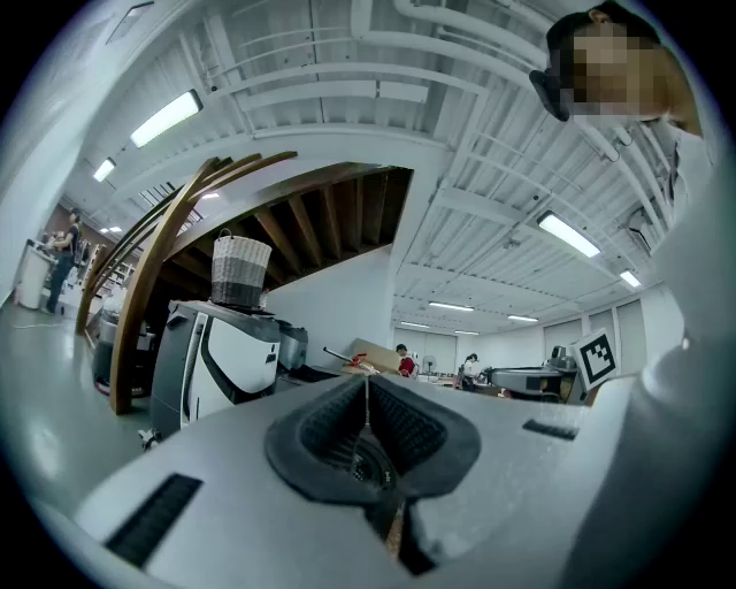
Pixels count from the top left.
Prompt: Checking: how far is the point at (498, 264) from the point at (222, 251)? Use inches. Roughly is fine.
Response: 142 inches

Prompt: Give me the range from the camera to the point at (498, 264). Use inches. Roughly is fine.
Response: 100 inches

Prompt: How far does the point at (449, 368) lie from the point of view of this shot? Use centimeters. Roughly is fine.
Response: 517 centimeters

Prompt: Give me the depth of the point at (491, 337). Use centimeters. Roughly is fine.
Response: 540 centimeters

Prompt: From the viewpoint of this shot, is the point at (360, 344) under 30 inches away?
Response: No

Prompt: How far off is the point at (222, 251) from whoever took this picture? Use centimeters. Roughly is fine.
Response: 87 centimeters

